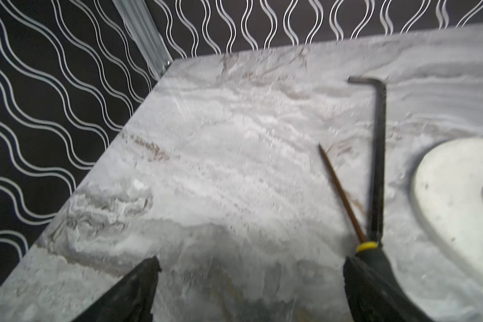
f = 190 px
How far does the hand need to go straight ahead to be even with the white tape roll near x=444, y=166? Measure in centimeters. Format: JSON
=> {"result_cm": 7.1}
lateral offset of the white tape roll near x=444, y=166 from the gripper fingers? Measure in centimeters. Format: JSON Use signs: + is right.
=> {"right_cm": 15.3}
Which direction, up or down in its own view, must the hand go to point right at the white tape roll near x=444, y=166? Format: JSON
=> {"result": "up"}
